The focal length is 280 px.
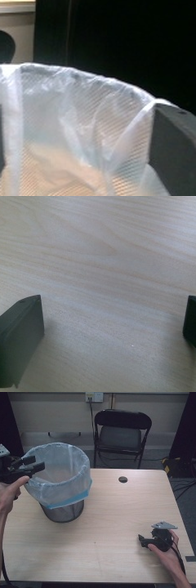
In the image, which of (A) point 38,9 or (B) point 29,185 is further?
(A) point 38,9

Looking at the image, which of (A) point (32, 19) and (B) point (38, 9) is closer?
(B) point (38, 9)

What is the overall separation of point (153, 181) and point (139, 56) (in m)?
1.276

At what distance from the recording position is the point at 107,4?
1531mm

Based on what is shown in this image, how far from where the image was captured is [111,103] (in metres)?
0.267

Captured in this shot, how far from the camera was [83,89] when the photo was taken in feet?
0.885

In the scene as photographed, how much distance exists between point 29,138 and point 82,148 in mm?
56

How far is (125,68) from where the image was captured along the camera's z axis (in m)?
1.537

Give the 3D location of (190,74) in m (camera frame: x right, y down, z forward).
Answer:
(0.411, -0.106, 1.354)

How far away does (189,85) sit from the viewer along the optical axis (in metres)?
1.367

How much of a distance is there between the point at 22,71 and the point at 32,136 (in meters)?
0.069

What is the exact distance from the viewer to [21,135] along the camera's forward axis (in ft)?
0.914

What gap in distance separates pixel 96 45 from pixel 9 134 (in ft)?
4.550

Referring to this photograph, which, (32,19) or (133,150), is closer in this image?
(133,150)

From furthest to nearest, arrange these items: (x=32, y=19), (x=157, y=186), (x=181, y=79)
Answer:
1. (x=32, y=19)
2. (x=181, y=79)
3. (x=157, y=186)

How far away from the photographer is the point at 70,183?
0.300 metres

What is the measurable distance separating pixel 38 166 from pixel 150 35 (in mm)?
1235

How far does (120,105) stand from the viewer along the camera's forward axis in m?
0.263

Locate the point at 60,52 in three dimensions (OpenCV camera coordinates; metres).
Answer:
(-0.230, -0.271, 1.655)

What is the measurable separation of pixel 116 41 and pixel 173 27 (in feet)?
1.006

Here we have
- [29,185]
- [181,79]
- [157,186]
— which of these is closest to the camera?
[157,186]

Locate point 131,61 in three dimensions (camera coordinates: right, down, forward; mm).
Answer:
(168, -189, 1508)

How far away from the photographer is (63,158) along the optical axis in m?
0.288
